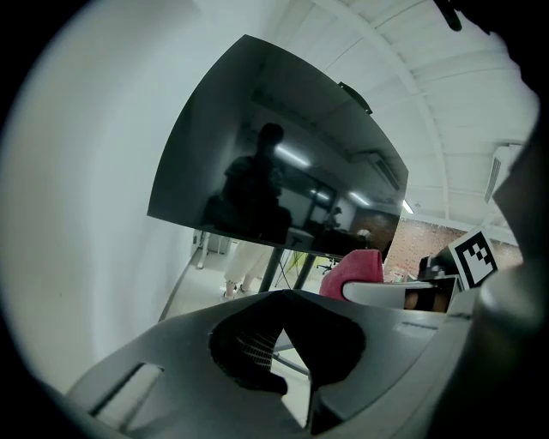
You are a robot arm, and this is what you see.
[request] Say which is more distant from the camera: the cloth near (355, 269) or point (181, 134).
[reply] point (181, 134)
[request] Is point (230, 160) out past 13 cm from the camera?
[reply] yes
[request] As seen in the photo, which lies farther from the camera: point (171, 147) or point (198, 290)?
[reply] point (198, 290)
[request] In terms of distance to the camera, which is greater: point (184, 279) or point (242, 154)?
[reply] point (184, 279)
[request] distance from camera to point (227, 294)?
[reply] 117.8 cm
